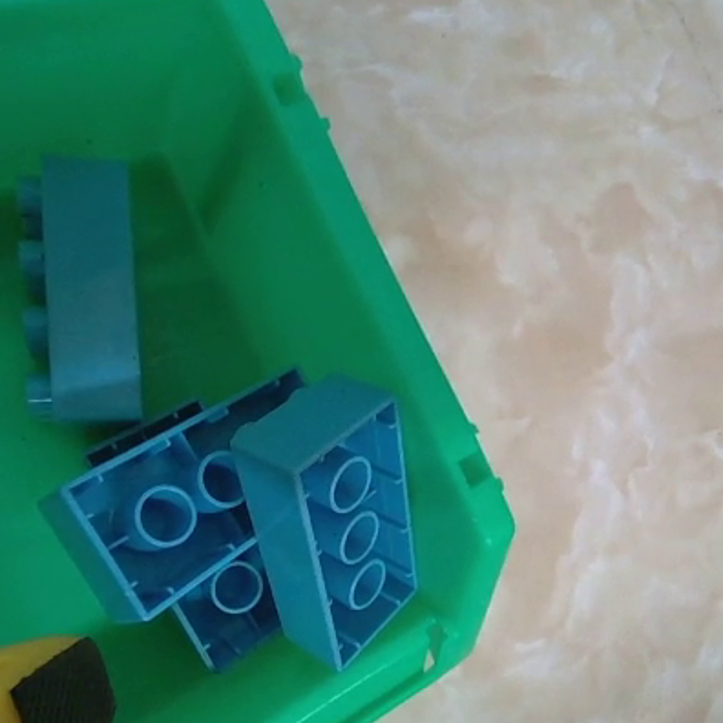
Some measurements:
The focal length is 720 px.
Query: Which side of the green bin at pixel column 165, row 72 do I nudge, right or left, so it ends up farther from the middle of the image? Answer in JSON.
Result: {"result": "right"}
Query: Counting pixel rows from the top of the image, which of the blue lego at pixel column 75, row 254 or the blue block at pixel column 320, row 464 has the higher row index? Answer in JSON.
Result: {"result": "the blue block"}
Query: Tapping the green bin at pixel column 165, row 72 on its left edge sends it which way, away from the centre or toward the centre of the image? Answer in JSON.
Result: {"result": "toward the centre"}
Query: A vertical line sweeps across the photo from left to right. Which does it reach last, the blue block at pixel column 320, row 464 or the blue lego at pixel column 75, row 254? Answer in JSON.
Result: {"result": "the blue block"}
